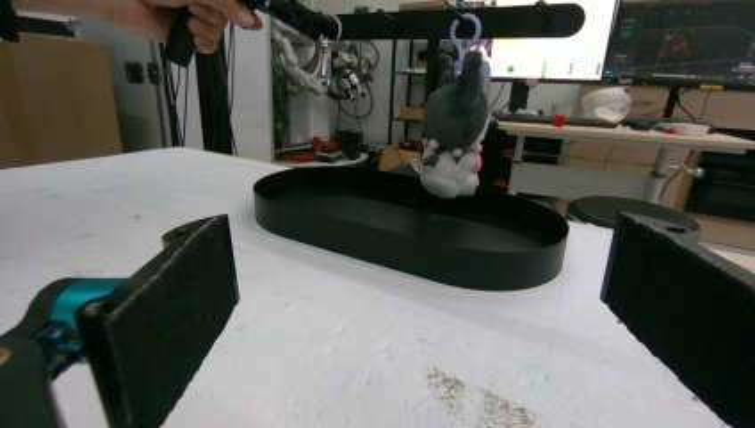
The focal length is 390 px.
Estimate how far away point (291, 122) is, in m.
3.324
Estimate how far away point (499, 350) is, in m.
0.204
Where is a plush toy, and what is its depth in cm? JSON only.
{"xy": [456, 115], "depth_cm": 33.1}
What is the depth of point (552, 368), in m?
0.193
